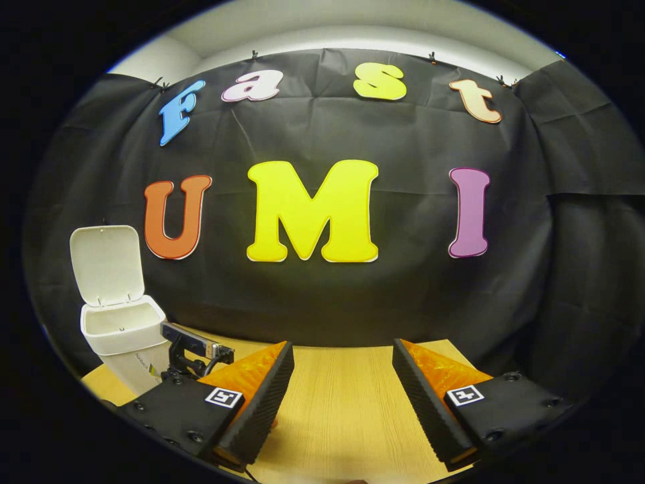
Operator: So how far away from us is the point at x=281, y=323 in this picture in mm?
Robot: 614 mm
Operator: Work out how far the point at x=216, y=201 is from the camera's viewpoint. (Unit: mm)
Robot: 589 mm
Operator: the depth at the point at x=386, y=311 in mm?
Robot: 581 mm
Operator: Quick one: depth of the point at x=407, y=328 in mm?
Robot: 591 mm
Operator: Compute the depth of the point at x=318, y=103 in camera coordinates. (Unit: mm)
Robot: 570 mm
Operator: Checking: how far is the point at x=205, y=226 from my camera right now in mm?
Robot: 595 mm
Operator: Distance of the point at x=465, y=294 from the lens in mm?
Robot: 554 mm
